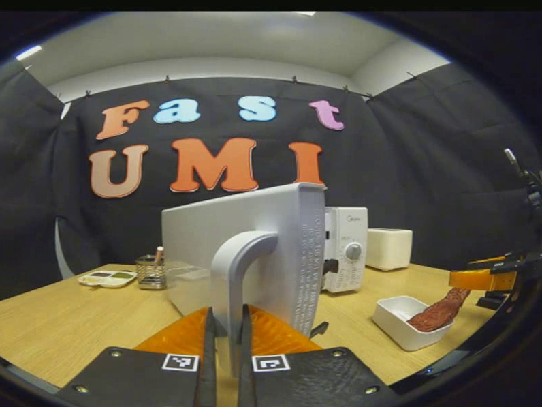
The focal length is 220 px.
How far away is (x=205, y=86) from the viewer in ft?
3.31

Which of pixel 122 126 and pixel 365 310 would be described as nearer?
pixel 365 310

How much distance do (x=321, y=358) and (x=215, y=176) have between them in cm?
89.7

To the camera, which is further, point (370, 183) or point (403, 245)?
point (370, 183)

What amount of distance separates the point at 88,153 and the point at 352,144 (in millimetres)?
1359

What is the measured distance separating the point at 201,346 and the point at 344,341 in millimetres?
255

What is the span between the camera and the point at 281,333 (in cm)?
9.6

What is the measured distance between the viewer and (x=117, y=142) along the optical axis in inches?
32.83

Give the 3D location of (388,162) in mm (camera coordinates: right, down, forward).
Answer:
(674, -271, 1085)

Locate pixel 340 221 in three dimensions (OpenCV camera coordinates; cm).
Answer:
(14.0, 3.7, 42.1)

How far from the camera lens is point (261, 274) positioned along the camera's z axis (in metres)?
0.14

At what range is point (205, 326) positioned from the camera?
3.96 inches

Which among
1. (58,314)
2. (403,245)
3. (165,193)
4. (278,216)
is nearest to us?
(278,216)

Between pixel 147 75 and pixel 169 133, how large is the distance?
741 mm

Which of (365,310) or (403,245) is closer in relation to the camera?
(365,310)

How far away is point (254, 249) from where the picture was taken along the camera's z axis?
0.410 ft

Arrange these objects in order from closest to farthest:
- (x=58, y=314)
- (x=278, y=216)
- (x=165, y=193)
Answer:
(x=278, y=216) → (x=58, y=314) → (x=165, y=193)

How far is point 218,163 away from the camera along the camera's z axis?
0.91 metres

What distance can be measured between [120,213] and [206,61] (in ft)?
4.31

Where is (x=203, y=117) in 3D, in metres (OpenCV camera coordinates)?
(-0.302, -0.486, 0.956)

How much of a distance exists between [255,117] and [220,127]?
0.18m

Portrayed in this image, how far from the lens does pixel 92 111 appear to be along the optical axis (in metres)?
0.81

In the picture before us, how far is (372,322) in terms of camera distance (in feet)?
0.95
